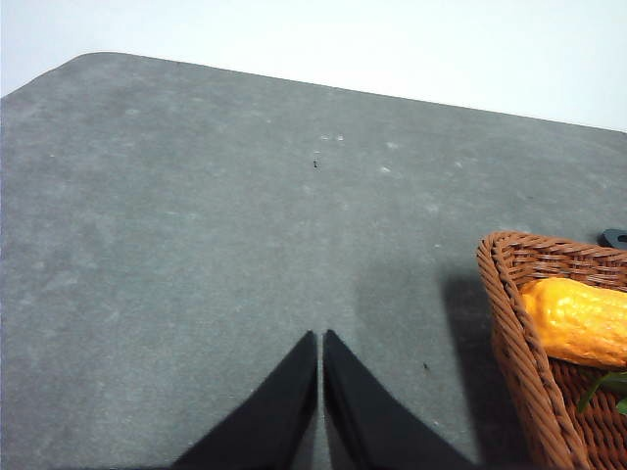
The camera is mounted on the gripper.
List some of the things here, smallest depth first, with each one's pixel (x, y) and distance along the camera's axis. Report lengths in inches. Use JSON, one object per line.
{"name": "brown wicker basket", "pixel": [545, 392], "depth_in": 7.3}
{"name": "yellow bell pepper", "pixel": [577, 322], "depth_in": 9.8}

